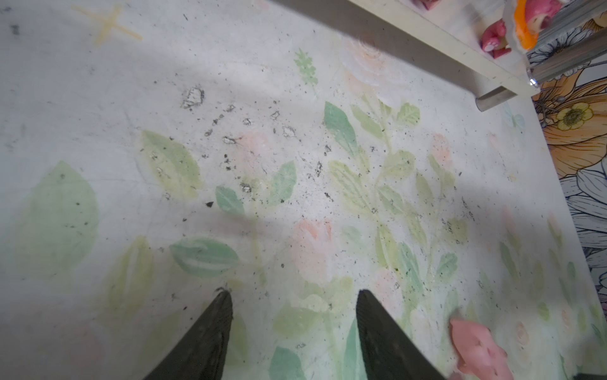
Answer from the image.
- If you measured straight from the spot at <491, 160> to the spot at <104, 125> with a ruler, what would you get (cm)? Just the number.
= 46.4
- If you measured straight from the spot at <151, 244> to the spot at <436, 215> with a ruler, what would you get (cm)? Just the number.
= 25.9
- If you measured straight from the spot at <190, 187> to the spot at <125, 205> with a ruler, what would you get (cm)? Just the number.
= 3.2
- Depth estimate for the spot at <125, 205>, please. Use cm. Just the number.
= 11.1
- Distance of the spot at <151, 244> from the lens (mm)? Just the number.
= 112
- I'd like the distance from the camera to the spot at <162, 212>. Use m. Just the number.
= 0.118
